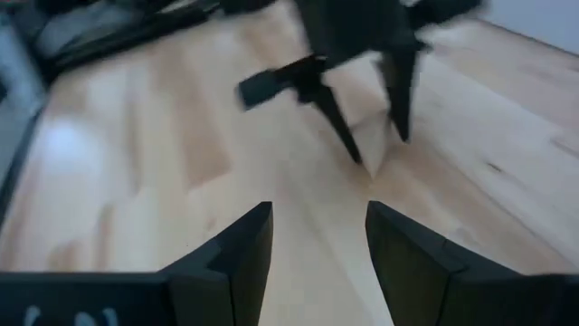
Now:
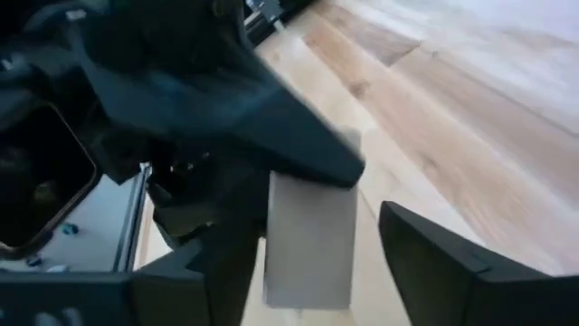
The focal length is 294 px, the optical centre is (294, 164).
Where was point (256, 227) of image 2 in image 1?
on the gripper
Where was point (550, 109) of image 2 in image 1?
hidden
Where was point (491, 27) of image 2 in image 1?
hidden
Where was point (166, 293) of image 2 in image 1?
on the gripper
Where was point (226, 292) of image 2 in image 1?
on the gripper
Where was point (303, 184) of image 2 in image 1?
moved
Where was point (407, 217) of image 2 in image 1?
on the gripper
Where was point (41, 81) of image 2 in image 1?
out of view
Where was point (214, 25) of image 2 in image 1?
out of view
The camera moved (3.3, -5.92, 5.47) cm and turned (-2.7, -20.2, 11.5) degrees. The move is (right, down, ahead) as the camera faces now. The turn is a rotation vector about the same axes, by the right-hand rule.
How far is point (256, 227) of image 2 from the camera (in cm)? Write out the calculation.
Same point in image 1: it moves with the camera, so can't triangulate
Depth ≈ 9.6 cm
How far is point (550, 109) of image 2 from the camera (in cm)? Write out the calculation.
Same point in image 1: hidden, so can't triangulate
Depth ≈ 18.3 cm
